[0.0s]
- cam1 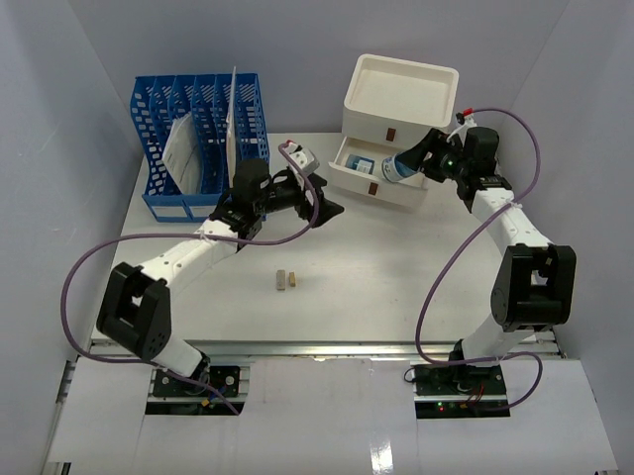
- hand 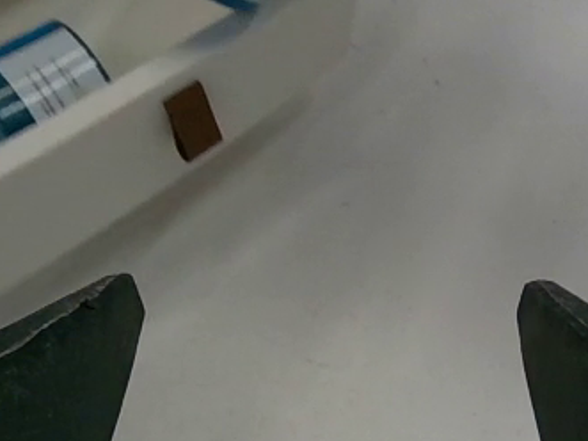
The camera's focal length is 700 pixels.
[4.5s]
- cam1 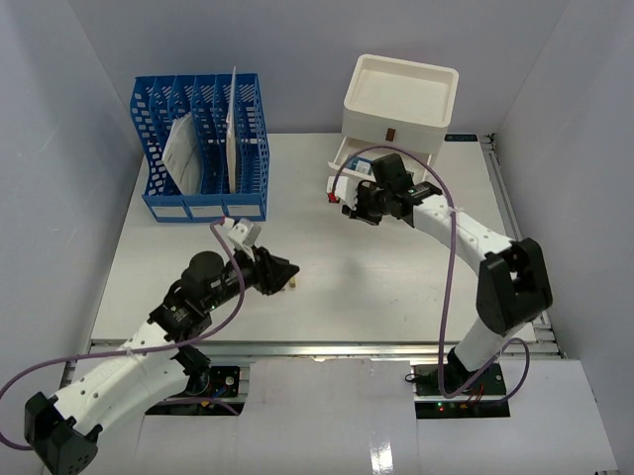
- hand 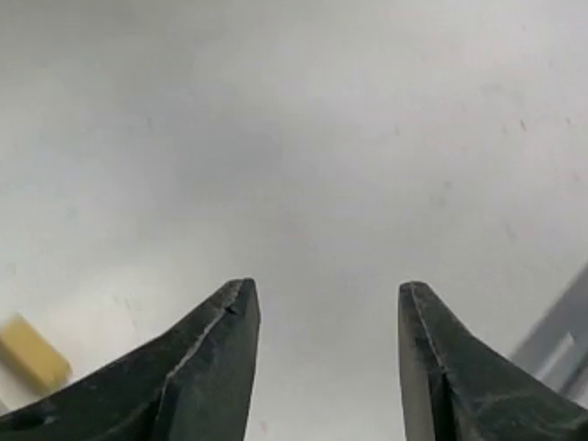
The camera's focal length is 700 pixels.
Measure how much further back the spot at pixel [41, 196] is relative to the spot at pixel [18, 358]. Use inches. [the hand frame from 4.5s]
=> 2.0 inches behind.
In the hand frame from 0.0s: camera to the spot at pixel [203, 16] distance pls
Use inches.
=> It's 16.4 inches away.
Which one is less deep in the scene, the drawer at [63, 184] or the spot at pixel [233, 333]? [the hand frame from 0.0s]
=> Closer: the drawer at [63, 184]
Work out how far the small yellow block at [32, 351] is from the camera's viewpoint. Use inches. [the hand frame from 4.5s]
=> The depth is 11.7 inches.
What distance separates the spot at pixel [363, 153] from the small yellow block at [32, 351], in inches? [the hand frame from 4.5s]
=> Roughly 8.9 inches in a straight line.
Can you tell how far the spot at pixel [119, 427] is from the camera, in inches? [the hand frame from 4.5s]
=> 2.9 inches, roughly.
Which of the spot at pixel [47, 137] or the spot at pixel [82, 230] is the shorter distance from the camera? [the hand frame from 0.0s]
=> The spot at pixel [47, 137] is closest.
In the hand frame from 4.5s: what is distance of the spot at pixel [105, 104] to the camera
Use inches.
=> Roughly 15.0 inches.
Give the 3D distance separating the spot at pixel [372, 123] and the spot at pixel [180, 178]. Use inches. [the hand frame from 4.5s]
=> Roughly 5.4 inches in a straight line.
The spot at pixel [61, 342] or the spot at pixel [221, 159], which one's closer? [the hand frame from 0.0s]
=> The spot at pixel [61, 342], I think.
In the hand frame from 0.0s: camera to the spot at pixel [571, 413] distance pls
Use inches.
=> About 4.4 inches from the camera.
